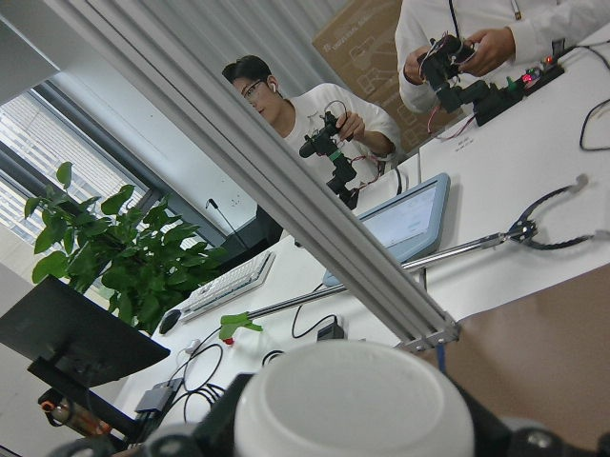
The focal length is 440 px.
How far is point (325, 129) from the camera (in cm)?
117.9
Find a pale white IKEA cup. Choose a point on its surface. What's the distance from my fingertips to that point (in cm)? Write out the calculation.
Where the fingertips would meet: pixel (339, 387), depth: about 16.0 cm
Pale white IKEA cup: pixel (337, 397), depth: about 11.7 cm
Ahead = object depth - fingertip depth = 11.7 - 16.0 = -4.3 cm
Right of the fingertips: about -0.4 cm
Down from the fingertips: about -1.3 cm
Total distance = sqrt(ahead^2 + right^2 + down^2) = sqrt((-4.3)^2 + (-0.4)^2 + (-1.3)^2) = 4.5 cm
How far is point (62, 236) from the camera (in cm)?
279.5
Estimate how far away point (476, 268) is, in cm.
72.0
